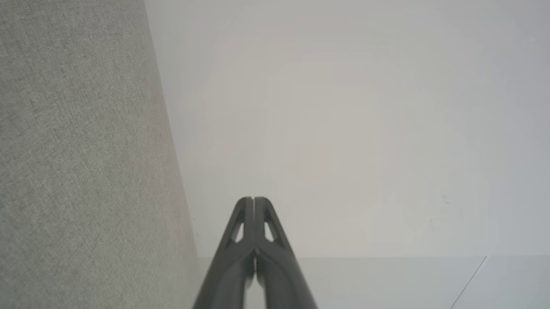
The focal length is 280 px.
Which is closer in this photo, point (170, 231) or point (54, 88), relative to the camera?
point (54, 88)

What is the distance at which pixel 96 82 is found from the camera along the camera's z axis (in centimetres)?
21.0

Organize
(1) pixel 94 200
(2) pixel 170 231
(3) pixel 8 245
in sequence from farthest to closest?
1. (2) pixel 170 231
2. (1) pixel 94 200
3. (3) pixel 8 245

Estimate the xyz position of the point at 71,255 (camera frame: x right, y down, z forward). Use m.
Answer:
(-0.140, 0.070, 0.179)

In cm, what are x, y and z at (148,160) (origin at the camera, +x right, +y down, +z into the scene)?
(-14.1, 0.6, 29.9)

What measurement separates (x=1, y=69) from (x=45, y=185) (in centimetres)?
6.9

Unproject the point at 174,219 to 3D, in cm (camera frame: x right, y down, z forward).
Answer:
(-14.6, 9.4, 39.4)

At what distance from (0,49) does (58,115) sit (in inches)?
1.93

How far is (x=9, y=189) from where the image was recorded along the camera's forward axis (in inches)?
5.29

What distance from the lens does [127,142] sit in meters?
0.255

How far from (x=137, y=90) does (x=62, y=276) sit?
18.6 centimetres

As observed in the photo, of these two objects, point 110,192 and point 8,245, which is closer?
point 8,245

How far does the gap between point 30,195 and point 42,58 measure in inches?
3.24

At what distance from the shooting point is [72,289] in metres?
0.179

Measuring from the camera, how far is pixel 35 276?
0.493 feet

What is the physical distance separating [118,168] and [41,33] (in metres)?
0.120

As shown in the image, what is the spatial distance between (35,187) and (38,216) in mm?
18

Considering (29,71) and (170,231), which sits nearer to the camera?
(29,71)

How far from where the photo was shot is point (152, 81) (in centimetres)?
33.4

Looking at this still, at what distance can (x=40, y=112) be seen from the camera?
0.154 m

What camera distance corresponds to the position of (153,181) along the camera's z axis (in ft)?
1.030

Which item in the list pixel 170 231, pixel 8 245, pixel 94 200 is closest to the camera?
pixel 8 245

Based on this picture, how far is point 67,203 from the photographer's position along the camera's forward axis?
175mm
